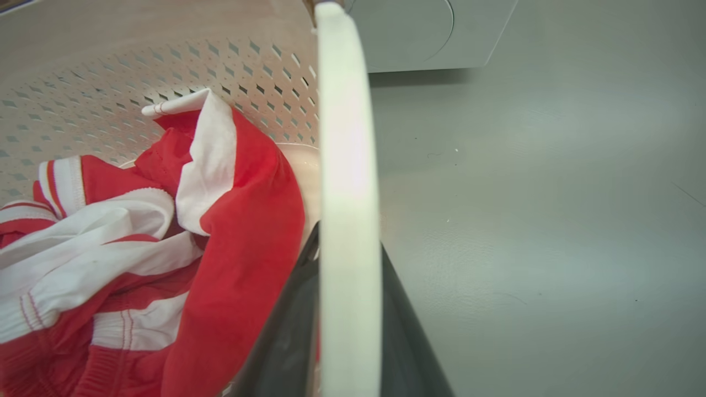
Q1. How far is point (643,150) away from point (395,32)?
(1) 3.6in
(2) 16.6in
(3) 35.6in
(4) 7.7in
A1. 4

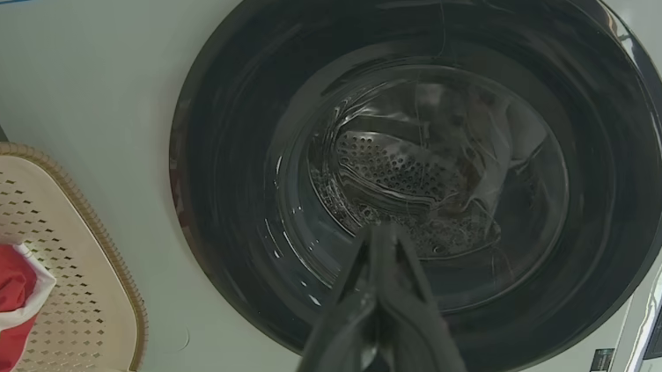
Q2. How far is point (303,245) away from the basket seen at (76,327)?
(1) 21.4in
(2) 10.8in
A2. 2

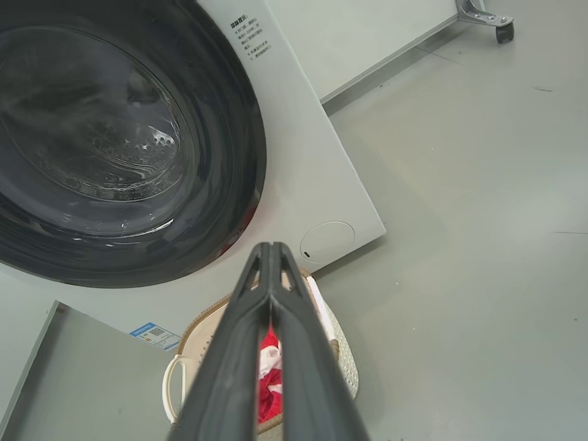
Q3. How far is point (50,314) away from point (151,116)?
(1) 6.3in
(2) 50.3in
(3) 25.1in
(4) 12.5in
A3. 2

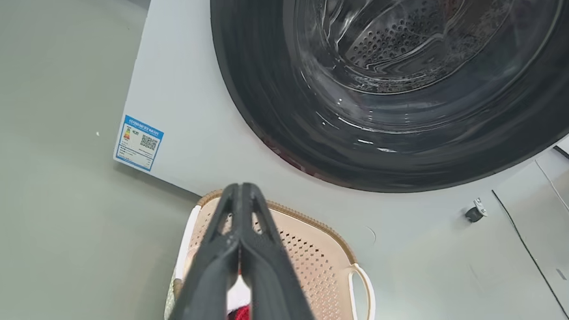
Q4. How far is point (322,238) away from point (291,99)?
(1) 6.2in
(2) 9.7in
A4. 2

